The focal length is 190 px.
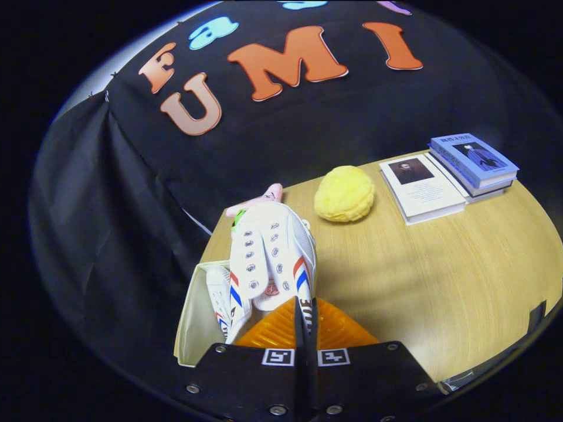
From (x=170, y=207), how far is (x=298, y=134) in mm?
815

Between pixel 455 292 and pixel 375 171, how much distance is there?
20.31 inches

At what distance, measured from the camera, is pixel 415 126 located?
20.94 inches

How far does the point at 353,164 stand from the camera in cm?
72.6

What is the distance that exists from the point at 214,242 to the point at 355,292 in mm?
588

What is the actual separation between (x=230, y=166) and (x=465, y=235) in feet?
2.994

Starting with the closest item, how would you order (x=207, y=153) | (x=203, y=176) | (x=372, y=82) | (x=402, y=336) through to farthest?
1. (x=402, y=336)
2. (x=372, y=82)
3. (x=207, y=153)
4. (x=203, y=176)

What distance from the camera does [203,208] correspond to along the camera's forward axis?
3.502ft

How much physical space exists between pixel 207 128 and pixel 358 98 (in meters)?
0.622

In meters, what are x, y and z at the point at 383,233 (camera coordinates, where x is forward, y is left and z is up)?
(0.399, -0.235, -0.059)

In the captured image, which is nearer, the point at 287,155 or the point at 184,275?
the point at 287,155

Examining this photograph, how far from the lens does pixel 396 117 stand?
53.2cm

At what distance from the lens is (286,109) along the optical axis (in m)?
0.620

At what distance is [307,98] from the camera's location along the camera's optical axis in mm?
572

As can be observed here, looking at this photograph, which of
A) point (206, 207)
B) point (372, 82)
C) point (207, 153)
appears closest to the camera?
point (372, 82)

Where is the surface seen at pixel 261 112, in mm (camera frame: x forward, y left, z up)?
(646, 88, 432)

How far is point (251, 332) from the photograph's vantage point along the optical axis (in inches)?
3.44

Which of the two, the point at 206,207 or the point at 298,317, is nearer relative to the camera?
the point at 298,317

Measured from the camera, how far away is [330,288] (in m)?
0.359

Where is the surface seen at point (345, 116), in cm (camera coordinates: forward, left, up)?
(59.1, -21.8, 39.5)

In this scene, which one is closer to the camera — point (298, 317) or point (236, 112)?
point (298, 317)

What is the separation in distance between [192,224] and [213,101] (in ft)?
2.651

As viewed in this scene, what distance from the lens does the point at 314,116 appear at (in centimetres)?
61.8
